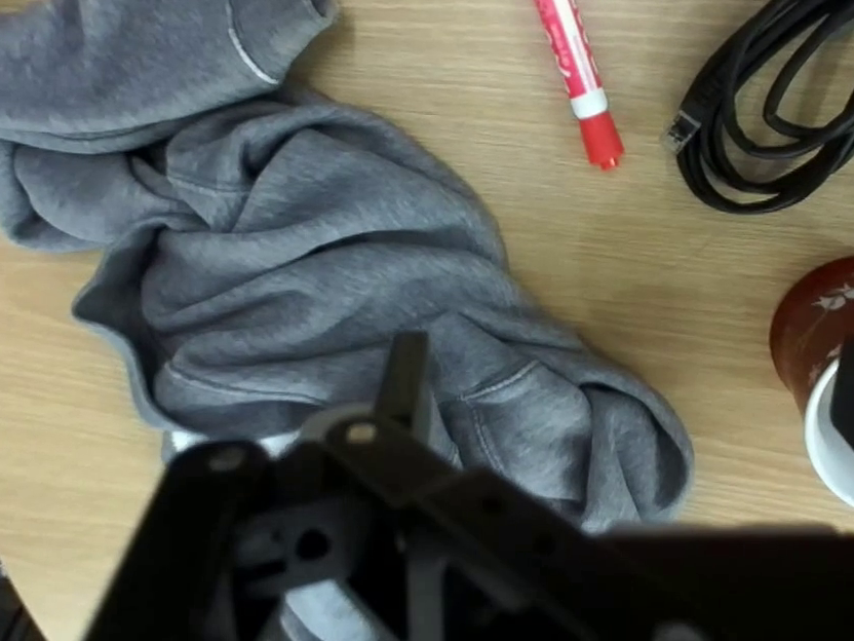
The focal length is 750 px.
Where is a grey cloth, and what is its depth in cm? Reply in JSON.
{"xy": [298, 238], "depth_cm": 34.2}
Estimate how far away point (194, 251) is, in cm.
36.1
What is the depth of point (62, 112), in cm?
36.1
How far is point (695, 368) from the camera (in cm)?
40.3
